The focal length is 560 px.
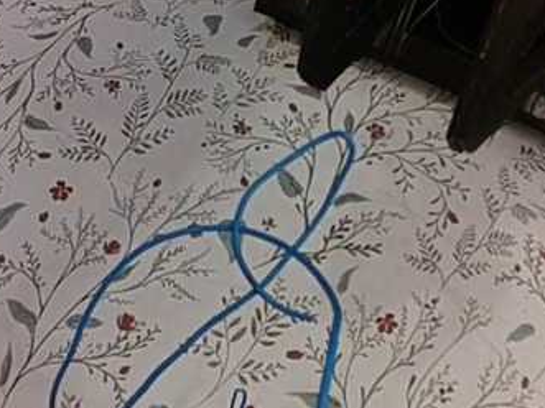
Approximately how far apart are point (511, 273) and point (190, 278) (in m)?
0.221

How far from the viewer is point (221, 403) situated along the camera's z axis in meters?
0.306

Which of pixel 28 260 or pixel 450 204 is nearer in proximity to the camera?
pixel 28 260

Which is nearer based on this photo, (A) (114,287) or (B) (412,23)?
(A) (114,287)

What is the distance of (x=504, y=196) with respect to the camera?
1.346ft

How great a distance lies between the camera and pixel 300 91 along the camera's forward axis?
1.489ft

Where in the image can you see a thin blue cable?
[224,292]

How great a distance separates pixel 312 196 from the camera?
394 mm

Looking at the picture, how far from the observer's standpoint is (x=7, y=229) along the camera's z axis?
0.354m

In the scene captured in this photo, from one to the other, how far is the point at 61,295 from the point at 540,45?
0.974ft

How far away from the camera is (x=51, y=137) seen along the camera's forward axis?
40.2cm

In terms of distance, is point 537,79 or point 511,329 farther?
point 511,329

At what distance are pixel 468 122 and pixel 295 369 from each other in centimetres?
21.4

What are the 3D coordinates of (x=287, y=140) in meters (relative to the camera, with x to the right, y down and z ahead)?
(0.011, -0.048, 0.421)

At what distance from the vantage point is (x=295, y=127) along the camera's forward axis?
430 mm

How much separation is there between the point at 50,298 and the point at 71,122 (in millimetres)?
147

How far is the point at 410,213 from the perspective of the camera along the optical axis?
0.394 meters

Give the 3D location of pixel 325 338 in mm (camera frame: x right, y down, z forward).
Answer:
(31, 82, 334)
